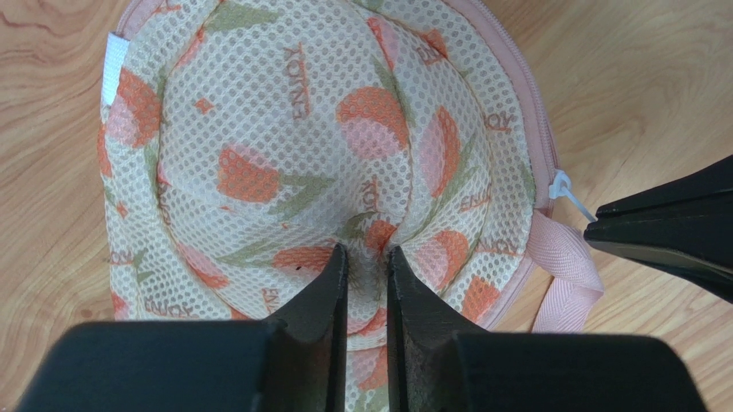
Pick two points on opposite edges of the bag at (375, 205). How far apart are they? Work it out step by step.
Actual size ≈ 16.9 cm
Edge pixels: (105, 205), (552, 205)
Size in pixels = 552 - 105 = 447 px
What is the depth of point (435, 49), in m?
0.130
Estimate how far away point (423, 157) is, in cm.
12.8
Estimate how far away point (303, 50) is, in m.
0.118
